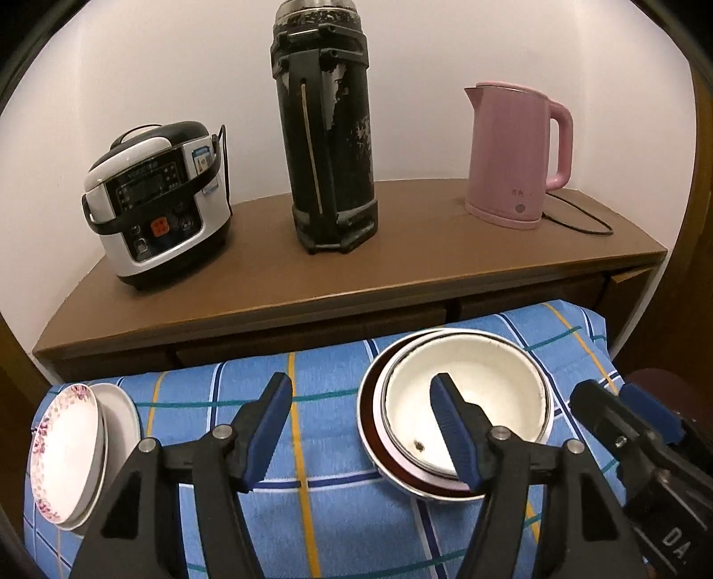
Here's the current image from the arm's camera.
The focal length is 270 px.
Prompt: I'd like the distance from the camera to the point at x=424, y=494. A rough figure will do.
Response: 11 cm.

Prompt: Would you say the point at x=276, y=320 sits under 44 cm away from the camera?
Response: Yep.

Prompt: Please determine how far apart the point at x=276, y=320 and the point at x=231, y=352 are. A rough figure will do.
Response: 7 cm.

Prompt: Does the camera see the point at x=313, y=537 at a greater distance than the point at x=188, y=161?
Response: Nope.

